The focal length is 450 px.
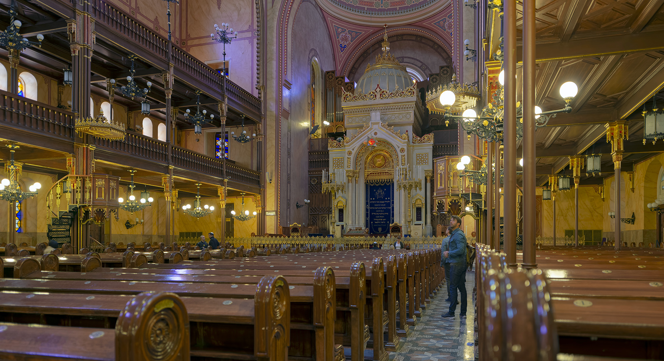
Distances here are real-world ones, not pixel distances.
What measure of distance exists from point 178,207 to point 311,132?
972 cm

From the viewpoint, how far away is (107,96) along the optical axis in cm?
2050

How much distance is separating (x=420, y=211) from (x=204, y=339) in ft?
78.1

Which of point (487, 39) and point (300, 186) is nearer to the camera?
point (487, 39)

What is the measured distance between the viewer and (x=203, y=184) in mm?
20688

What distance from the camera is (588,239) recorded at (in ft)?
75.7

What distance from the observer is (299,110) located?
27.9 metres

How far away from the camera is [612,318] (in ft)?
5.96

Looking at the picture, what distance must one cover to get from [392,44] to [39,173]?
81.9ft

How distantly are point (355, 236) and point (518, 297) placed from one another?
21531 mm

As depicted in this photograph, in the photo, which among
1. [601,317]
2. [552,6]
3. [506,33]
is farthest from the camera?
[552,6]

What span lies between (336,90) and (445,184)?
13.4 m

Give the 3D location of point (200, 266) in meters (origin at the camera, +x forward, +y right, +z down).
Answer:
(6.09, -1.77, 1.17)

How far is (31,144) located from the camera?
1138 cm

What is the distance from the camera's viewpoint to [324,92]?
105 feet

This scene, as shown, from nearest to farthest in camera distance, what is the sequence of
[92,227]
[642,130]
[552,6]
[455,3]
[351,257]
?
[552,6], [351,257], [642,130], [92,227], [455,3]

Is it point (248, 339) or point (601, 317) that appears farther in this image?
point (248, 339)

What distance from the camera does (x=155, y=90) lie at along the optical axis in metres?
20.2

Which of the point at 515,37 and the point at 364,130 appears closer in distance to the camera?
the point at 515,37

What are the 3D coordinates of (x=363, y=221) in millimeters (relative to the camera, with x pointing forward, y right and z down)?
(26484, 1874, 2403)

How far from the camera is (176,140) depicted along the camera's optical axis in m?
25.5

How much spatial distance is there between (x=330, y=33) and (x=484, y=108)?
1078 inches

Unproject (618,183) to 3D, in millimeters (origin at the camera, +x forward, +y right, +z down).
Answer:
(9953, 6314, 60)
